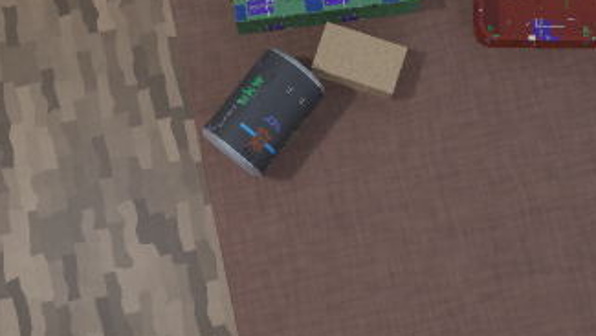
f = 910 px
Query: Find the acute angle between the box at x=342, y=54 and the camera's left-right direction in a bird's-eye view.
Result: Roughly 19°
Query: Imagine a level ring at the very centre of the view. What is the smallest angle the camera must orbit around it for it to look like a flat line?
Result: Roughly 83°
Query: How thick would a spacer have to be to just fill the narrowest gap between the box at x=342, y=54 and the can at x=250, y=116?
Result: Roughly 1.0 cm
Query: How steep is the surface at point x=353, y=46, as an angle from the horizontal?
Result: Roughly 0°
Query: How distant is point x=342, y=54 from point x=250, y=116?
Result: Roughly 12.1 cm
